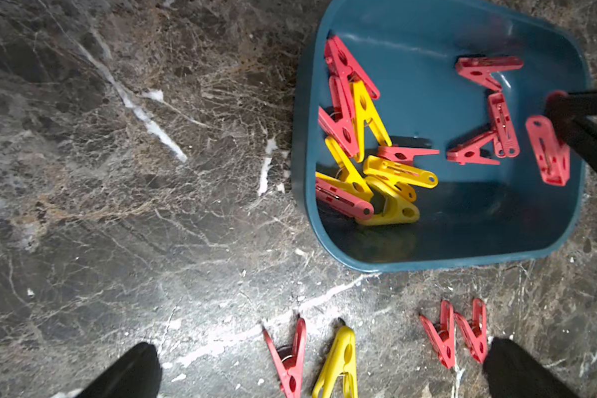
If this photo were flipped vertically, which side of the yellow clothespin at (342, 359) would the red peg at (472, 330) appear on, right or left?
Answer: right
Is the red peg at (472, 330) the wrong answer to 'which is more to the right in this image, the red peg at (472, 330) or the red clothespin at (292, 365)?'
Answer: no
